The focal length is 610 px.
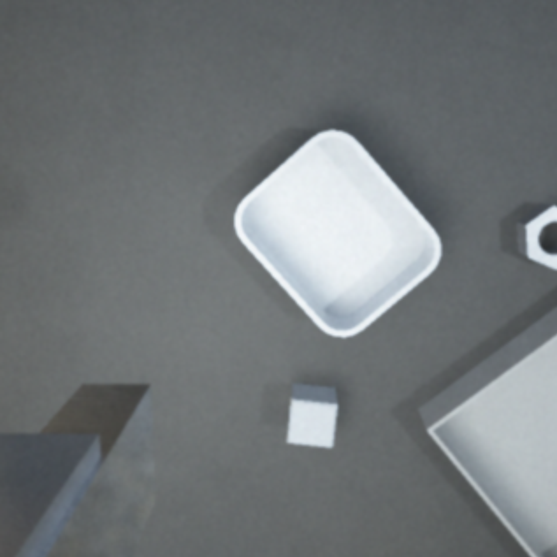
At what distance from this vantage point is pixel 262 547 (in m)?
0.502

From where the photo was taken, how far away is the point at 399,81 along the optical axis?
417mm

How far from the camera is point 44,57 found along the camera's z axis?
1.391ft

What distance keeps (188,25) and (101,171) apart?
121 mm

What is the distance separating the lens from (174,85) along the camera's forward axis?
425 mm

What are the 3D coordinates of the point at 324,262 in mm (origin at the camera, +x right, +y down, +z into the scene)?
(33, -13, 445)

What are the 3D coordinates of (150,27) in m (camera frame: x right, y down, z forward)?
(-0.090, -0.176, 0.416)

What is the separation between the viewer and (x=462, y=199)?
1.423 feet

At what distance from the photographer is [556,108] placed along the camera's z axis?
0.417 metres

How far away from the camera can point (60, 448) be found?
88mm

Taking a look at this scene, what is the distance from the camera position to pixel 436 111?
421 mm
